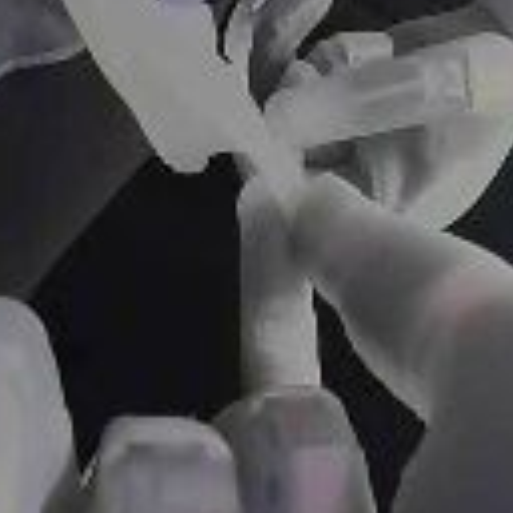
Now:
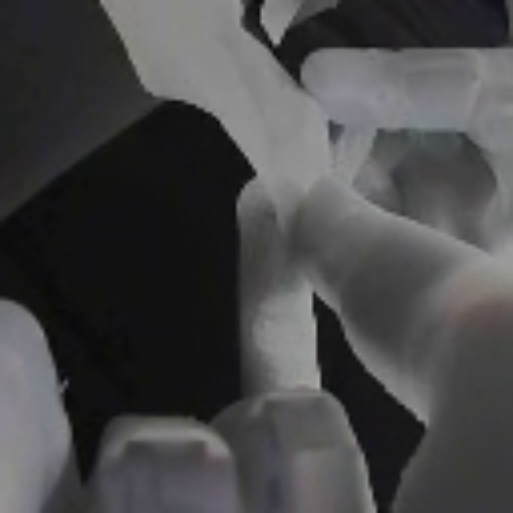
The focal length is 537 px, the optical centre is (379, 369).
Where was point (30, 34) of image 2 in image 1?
[5, 141]
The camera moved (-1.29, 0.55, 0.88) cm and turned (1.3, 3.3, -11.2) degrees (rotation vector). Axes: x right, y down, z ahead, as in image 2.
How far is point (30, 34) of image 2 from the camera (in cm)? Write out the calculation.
Same point in image 1: (5, 141)
Lens distortion: too large to triangulate
Depth by eye ~ 21.1 cm
